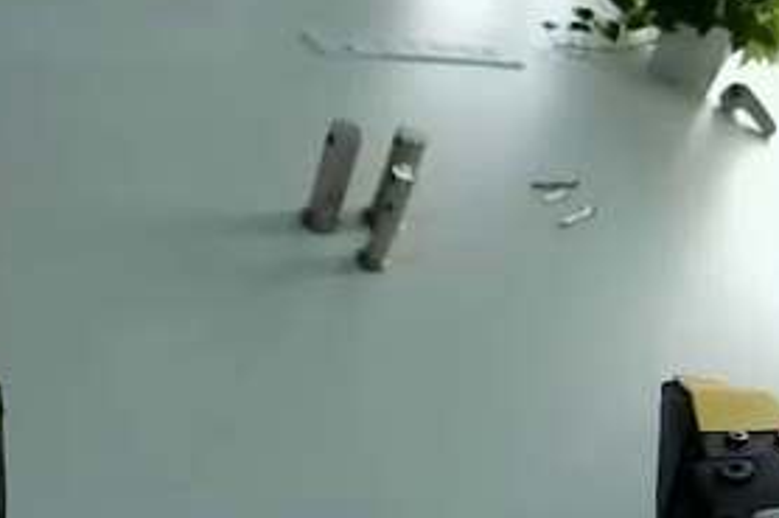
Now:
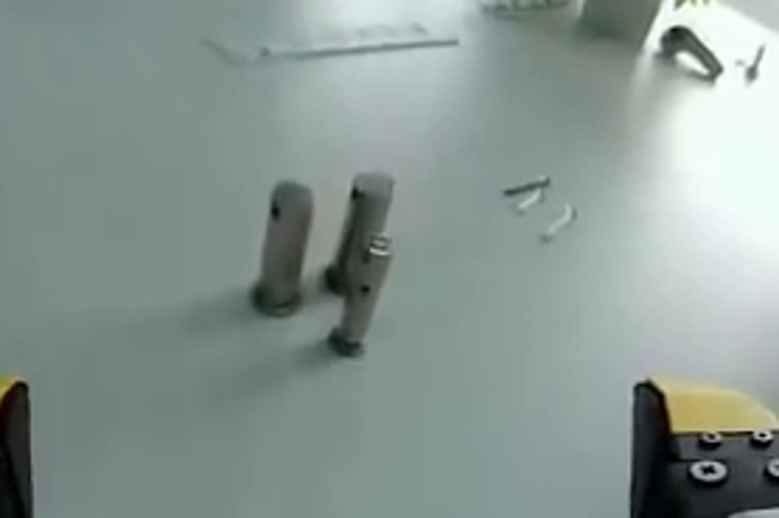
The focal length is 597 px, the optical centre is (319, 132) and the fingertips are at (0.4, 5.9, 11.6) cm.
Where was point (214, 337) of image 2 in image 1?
[257, 241]
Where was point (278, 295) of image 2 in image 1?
[321, 219]
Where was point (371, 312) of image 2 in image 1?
[393, 230]
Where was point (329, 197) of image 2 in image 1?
[375, 144]
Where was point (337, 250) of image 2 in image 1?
[375, 193]
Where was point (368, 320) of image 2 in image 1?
[390, 240]
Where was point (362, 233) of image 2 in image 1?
[394, 168]
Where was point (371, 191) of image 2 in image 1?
[408, 139]
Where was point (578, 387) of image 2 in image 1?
[569, 340]
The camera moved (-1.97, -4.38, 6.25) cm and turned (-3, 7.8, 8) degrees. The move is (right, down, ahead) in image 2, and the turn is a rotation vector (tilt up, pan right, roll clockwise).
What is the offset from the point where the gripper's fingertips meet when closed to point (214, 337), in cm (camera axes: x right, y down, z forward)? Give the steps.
Match in image 1: (257, 241)
Lens distortion: too large to triangulate
Estimated depth ≈ 25.8 cm
Right of the camera ≈ -4.8 cm
Down from the camera ≈ 9.4 cm
Offset = (right, down, depth) - fingertips = (-4.8, 9.4, 25.8) - (0.4, 5.9, 11.6) = (-5.2, 3.5, 14.2) cm
Between the fingers? no
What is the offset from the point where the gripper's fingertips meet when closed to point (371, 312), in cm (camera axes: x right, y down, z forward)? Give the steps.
Match in image 1: (393, 230)
Lens distortion: small
Without the rotation = (393, 230) rotated by (3, -7.8, -8) degrees = (322, 192)
Shift in y = 192 - 312 = -120 px
Pixels from centre = 192 - 132 = 60 px
Depth = (focal length · move down - pixels from centre · move ahead) / shift = (597 · (-4.38) - 60 · 6.25) / (-120) = (-2614.86 - 375) / (-120) = -2989.86 / (-120) = 24.9 cm
Right of the camera ≈ 2.2 cm
Down from the camera ≈ 7.7 cm
Offset = (right, down, depth) - fingertips = (2.2, 7.7, 24.9) - (0.4, 5.9, 11.6) = (1.8, 1.8, 13.3) cm
Between the fingers? no
